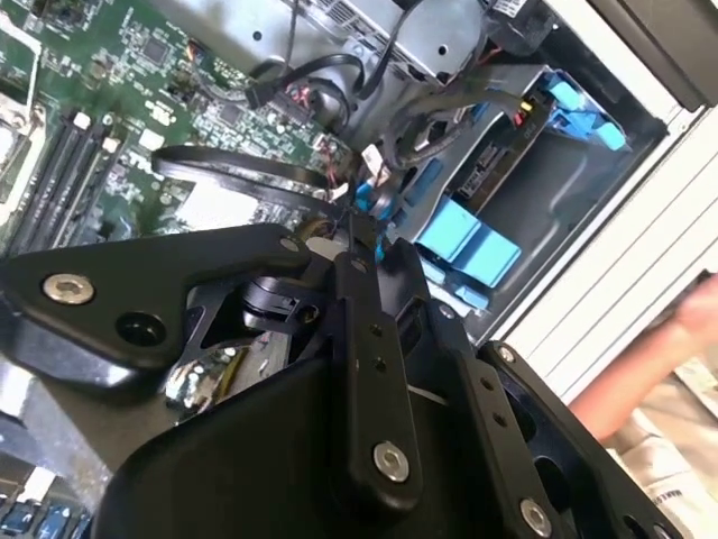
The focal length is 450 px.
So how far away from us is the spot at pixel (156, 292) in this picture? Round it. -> 8 cm.
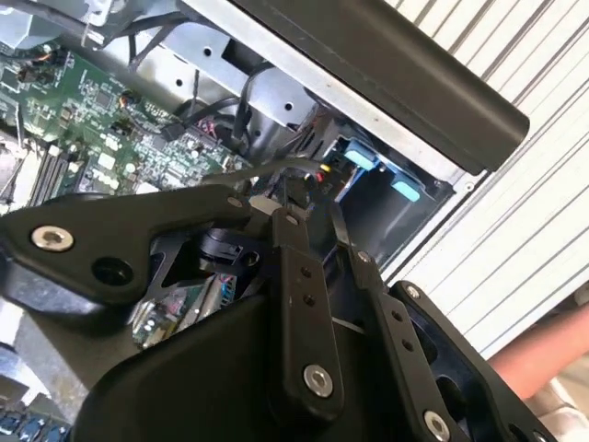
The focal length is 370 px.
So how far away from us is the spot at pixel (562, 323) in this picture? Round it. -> 56 cm.
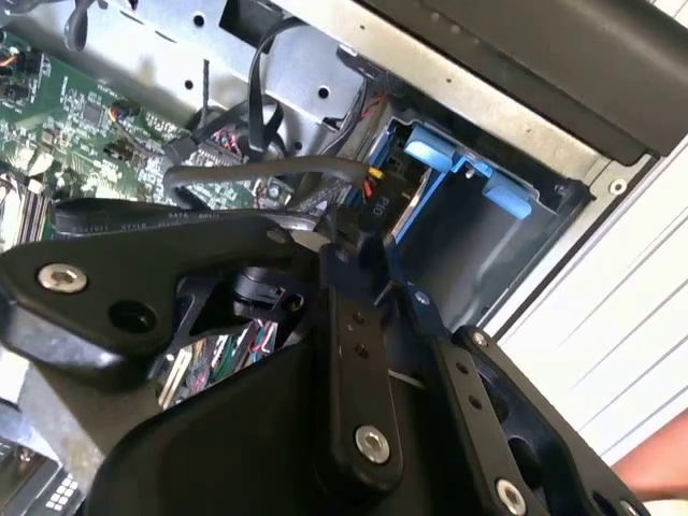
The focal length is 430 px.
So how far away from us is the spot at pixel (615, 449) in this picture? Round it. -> 39 cm.
